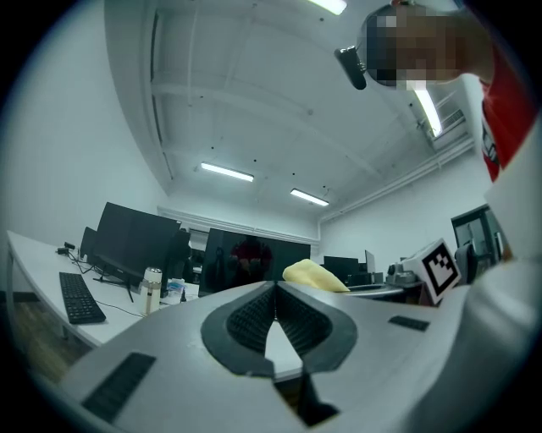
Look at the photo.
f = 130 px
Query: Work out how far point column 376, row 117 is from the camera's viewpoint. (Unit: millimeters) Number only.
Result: 1628
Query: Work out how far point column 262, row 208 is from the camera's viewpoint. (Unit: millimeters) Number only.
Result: 4337
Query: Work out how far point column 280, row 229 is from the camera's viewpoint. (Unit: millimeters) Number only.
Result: 4301
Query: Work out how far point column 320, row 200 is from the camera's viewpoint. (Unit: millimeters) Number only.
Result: 3339
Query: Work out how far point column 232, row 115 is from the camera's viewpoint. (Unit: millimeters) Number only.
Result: 2069
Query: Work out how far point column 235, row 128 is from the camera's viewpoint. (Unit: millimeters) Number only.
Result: 2323
